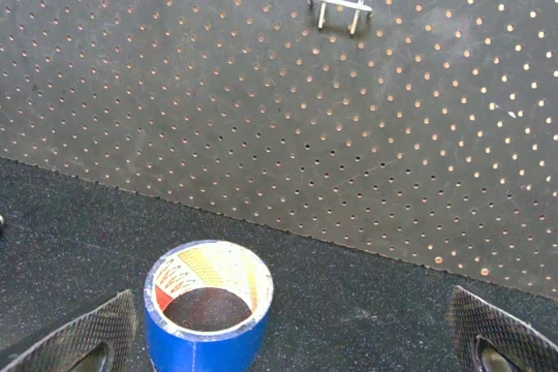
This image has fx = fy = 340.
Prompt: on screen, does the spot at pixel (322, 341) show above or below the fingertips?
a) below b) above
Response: a) below

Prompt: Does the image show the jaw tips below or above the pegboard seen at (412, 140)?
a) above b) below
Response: b) below

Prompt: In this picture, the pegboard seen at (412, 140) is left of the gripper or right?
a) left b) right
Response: b) right

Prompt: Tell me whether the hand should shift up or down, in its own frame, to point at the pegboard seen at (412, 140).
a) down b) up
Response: a) down

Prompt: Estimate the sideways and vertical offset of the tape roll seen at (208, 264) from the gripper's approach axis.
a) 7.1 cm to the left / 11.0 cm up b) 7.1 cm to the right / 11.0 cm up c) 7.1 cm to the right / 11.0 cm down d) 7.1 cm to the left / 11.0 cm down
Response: d) 7.1 cm to the left / 11.0 cm down

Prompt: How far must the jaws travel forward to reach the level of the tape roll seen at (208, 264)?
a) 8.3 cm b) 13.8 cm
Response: b) 13.8 cm

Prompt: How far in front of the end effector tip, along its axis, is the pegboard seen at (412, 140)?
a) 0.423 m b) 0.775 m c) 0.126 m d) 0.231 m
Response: d) 0.231 m

